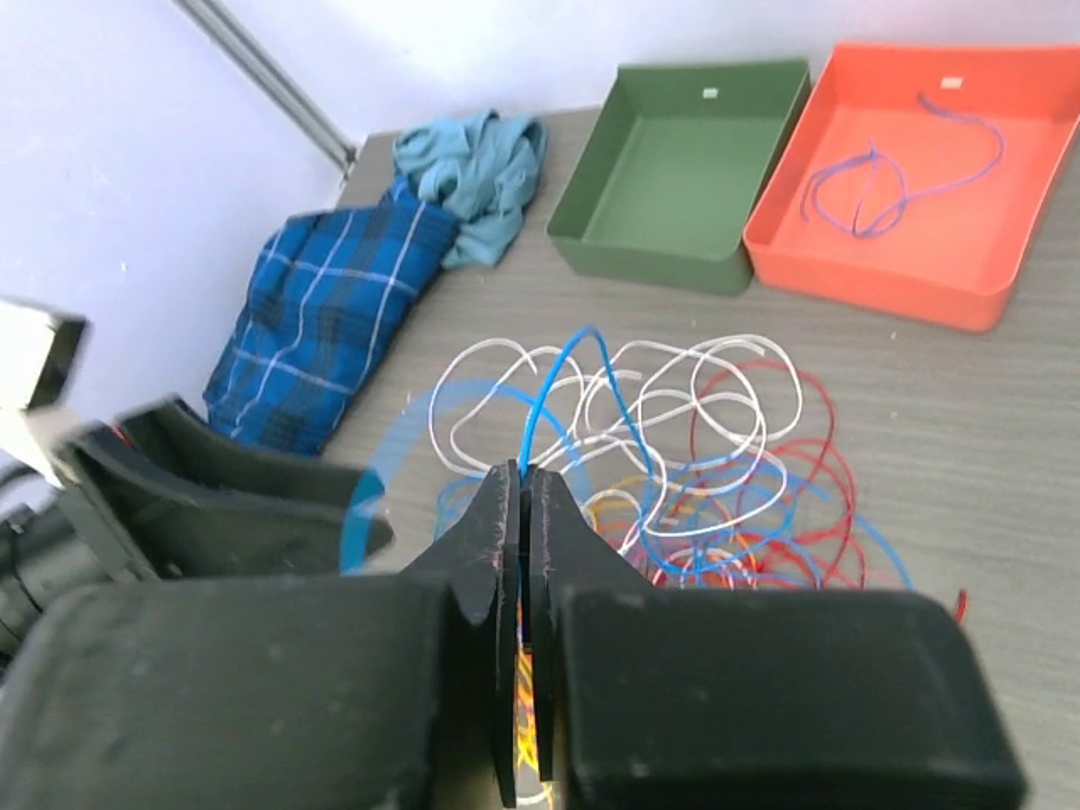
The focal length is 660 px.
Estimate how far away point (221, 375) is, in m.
0.783
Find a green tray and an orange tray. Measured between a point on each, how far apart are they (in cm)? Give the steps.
Green tray: at (684, 147), depth ≈ 64.9 cm
Orange tray: at (947, 265), depth ≈ 49.1 cm
Offset across the image ≈ 22.2 cm
Depth offset = 64.9 - 49.1 = 15.8 cm
Total distance = √(offset across the image² + depth offset²) = √(22.2² + 15.8²) = 27.2 cm
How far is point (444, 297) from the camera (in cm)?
71.0
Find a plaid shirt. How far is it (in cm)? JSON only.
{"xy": [340, 277], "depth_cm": 69.7}
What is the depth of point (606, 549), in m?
0.094
